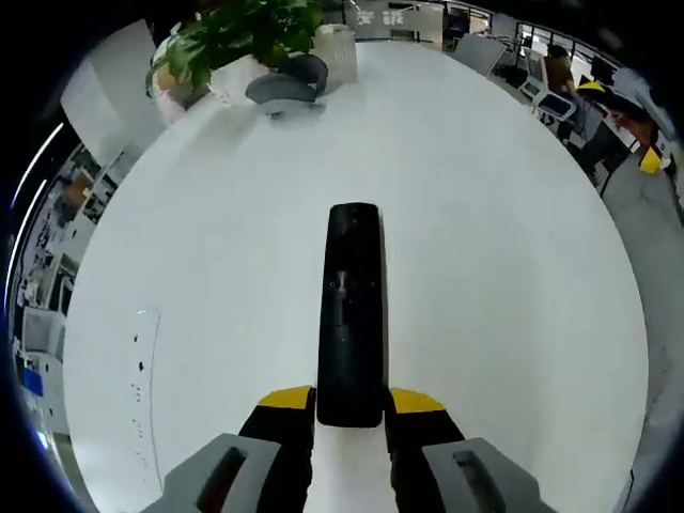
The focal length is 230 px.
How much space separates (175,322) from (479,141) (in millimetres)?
414

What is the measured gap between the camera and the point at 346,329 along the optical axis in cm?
13.9

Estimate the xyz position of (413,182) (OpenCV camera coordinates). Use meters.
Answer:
(0.058, -0.090, 0.202)

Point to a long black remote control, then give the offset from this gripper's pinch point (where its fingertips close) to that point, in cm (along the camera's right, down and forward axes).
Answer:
(353, 315), offset (0.2, -2.4, 1.9)

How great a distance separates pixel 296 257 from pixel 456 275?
128mm

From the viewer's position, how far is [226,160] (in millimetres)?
267

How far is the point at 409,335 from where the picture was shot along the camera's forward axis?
0.146 meters

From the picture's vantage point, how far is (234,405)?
135 mm

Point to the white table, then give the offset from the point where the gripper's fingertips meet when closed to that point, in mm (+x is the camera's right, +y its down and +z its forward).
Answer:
(214,246), offset (-140, -79, 74)

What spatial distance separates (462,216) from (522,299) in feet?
0.294

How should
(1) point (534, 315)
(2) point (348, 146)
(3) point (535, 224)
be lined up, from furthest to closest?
(2) point (348, 146) > (3) point (535, 224) > (1) point (534, 315)

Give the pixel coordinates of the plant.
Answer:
(241, 32)

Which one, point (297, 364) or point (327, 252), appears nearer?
point (297, 364)

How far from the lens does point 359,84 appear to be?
0.339m

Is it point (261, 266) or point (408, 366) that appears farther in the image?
point (261, 266)

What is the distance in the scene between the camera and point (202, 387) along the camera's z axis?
5.57 inches

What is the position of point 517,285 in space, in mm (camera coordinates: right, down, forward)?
(134, 9, 149)

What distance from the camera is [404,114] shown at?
264mm

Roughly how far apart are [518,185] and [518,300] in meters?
0.143

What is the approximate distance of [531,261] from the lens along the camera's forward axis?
0.509 ft
